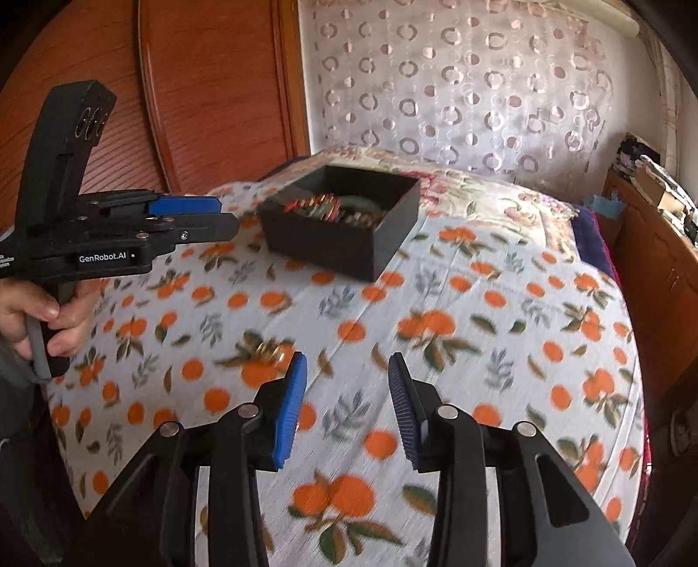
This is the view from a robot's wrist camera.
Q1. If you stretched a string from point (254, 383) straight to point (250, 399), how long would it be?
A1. 0.012 m

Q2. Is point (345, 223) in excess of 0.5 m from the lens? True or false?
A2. false

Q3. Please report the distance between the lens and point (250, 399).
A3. 0.164 m

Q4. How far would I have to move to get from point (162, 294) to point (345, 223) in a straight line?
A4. 0.213 m

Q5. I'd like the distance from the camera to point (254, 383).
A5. 0.172 m

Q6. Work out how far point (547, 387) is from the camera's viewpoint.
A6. 0.148 m

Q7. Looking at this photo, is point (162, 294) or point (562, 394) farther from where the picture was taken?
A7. point (162, 294)

